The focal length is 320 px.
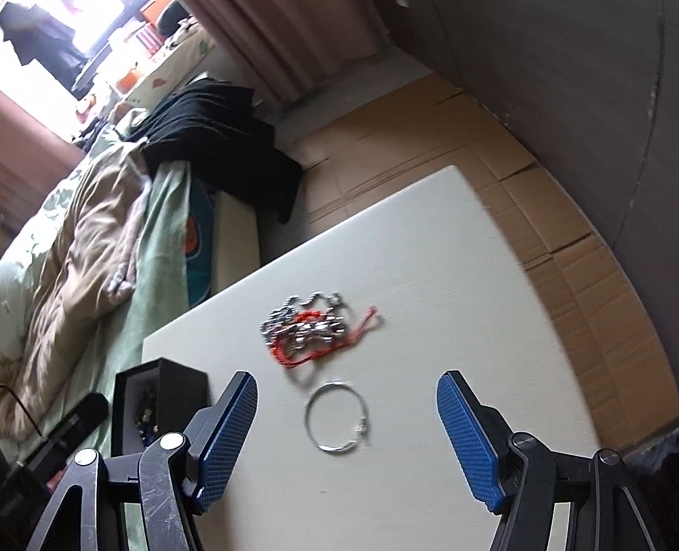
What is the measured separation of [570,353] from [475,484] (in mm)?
589

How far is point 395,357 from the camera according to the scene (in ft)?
0.70

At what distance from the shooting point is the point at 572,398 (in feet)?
0.46

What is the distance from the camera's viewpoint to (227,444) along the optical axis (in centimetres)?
8.0

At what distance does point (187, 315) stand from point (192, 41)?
150.7cm

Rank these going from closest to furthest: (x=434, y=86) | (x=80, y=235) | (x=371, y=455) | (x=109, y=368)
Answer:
(x=371, y=455), (x=109, y=368), (x=80, y=235), (x=434, y=86)

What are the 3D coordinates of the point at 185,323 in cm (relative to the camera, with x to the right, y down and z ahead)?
(-18.5, 5.5, 35.1)

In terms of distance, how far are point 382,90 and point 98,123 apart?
1.73 metres

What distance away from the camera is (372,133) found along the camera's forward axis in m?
1.07

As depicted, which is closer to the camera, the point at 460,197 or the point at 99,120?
the point at 460,197

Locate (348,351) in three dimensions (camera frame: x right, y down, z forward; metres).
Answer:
(0.007, 0.056, 0.234)

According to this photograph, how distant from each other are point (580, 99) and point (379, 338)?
0.57 metres

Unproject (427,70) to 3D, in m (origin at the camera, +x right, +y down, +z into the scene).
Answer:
(0.361, -0.872, 1.120)

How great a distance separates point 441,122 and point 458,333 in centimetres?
94.6

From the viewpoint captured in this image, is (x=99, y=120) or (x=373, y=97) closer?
(x=373, y=97)

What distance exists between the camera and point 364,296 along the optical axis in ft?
0.81

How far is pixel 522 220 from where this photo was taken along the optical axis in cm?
65.7

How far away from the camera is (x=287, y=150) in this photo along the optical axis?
128.2 centimetres

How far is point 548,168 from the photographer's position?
0.66 metres

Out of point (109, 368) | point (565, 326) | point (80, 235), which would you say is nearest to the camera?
point (109, 368)

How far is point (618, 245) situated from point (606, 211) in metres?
0.07

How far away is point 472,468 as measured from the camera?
7.3 cm

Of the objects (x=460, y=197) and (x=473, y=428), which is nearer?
(x=473, y=428)
